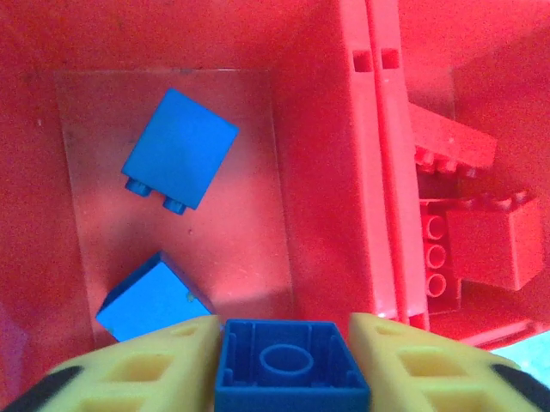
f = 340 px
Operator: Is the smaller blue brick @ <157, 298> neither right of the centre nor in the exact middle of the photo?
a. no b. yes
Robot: b
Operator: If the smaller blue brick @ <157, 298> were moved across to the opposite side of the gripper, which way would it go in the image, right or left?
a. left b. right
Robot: b
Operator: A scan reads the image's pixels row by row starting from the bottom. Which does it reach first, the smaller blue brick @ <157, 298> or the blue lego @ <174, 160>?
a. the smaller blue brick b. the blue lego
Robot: a
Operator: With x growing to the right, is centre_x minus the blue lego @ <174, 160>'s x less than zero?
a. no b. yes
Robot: a
